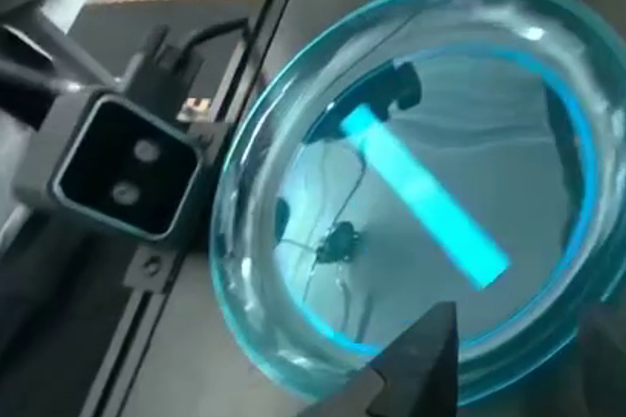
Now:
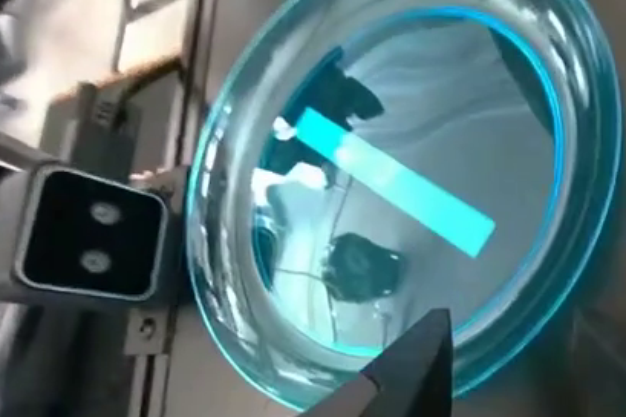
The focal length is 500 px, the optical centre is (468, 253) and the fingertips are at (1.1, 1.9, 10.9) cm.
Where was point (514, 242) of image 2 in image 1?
[522, 284]
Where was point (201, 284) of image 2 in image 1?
[219, 246]
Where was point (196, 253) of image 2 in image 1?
[222, 215]
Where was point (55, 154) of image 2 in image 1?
[114, 82]
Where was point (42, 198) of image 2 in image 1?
[93, 122]
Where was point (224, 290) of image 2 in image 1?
[240, 259]
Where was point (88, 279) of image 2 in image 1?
[113, 208]
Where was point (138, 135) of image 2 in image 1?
[192, 83]
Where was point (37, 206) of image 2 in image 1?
[87, 128]
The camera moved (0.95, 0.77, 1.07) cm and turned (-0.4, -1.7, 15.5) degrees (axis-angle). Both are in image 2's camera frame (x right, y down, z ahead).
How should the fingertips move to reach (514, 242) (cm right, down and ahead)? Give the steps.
Same point in image 1: (522, 284)
Lens distortion: small
With the camera's turn undone = (522, 284) rotated by (0.4, 1.7, -15.5) degrees = (543, 263)
Parallax in x = 543 - 514 = 29 px
Pixels from centre = 543 - 468 = 75 px
Depth = (focal length * move right - pixels from centre * move ahead) / parallax = (500 * 0.95 - 75 * 1.07) / 29 = (475 - 80.25) / 29 = 394.75 / 29 = 13.6 cm
Right of the camera = (x - centre x) * depth / focal length = (514 - 468) * 13.6 / 500 = 1.3 cm
Down from the camera = (y - centre y) * depth / focal length = (242 - 253) * 13.6 / 500 = -0.3 cm
From the fingertips = (right, down, depth) - fingertips = (1.3, -0.3, 13.6) - (1.1, 1.9, 10.9) = (0.2, -2.2, 2.7) cm
Would the fingertips close on that exact spot? no
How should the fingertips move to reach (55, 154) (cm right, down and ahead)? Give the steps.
Same point in image 1: (114, 82)
Lens distortion: small
With the camera's turn undone = (114, 82) rotated by (0.4, 1.7, -15.5) degrees = (103, 179)
Parallax in x = 103 - 55 = 48 px
Pixels from centre = 103 - 468 = -365 px
Depth = (focal length * move right - pixels from centre * move ahead) / parallax = (500 * 0.95 - (-365) * 1.07) / 48 = (475 - (-390.55)) / 48 = 865.55 / 48 = 18.0 cm
Right of the camera ~ -15.1 cm
Down from the camera ~ -3.6 cm
From the fingertips = (right, down, depth) - fingertips = (-15.1, -3.6, 18.0) - (1.1, 1.9, 10.9) = (-16.2, -5.5, 7.1) cm
Would the fingertips close on that exact spot? no
